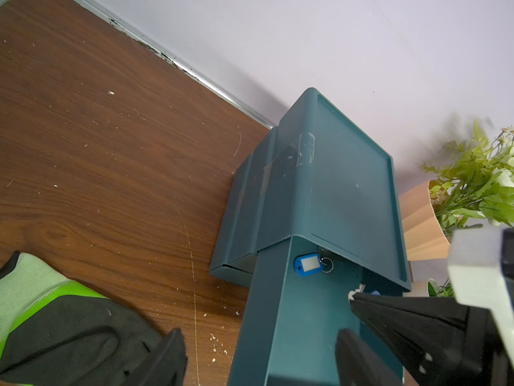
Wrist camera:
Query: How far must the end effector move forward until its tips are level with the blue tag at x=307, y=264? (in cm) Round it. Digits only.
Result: 15
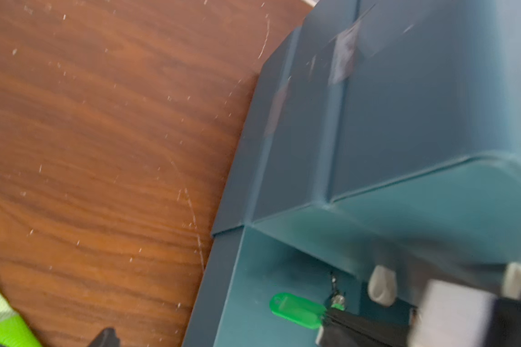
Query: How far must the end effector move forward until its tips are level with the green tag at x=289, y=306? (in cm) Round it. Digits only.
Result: 11
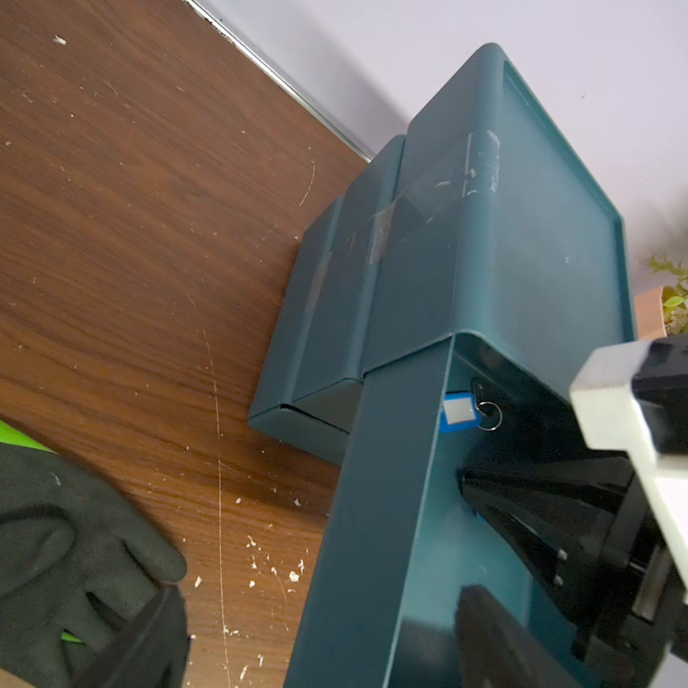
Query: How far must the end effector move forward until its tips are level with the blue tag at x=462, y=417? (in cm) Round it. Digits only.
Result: 15
